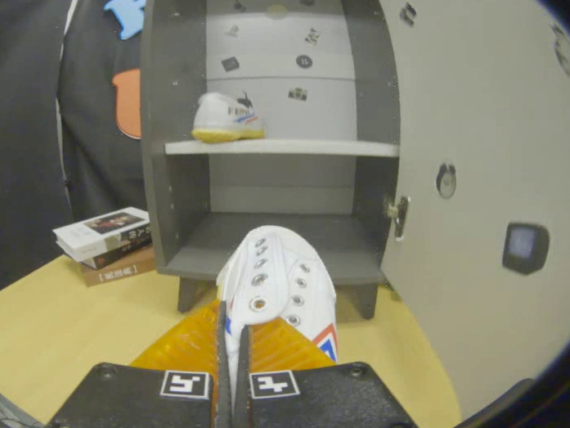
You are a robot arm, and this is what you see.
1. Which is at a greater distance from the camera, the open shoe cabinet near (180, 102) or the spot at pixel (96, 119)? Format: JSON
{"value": "spot at pixel (96, 119)"}
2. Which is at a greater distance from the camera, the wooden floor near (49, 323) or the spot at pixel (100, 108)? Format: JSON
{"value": "spot at pixel (100, 108)"}
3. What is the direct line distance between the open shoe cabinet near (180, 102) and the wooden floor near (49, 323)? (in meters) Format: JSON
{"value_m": 0.539}
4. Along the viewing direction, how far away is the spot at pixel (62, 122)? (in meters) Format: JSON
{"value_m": 0.685}
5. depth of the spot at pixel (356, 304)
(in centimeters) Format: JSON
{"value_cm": 47.7}
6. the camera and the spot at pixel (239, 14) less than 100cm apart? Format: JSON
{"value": true}
